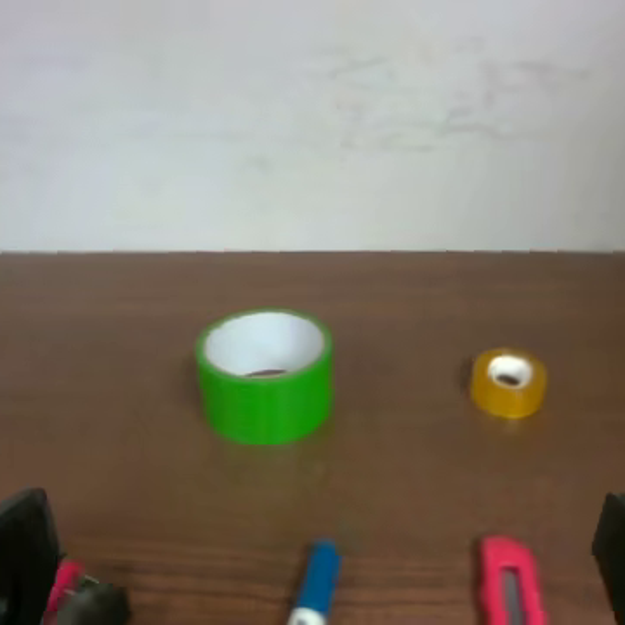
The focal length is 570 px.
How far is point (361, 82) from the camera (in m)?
0.553
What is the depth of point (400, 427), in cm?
37.1
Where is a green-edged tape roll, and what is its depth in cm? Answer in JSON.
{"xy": [263, 348], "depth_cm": 41.9}
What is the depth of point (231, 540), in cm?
29.5
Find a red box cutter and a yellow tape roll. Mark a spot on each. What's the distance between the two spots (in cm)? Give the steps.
Red box cutter: pixel (511, 589), depth ≈ 26.0 cm
Yellow tape roll: pixel (511, 374), depth ≈ 41.2 cm
Gap in the image plane ≈ 9.6 cm
Depth gap = 41.2 - 26.0 = 15.2 cm
Distance = √(gap in the image plane² + depth gap²) = √(9.6² + 15.2²) = 18.0 cm
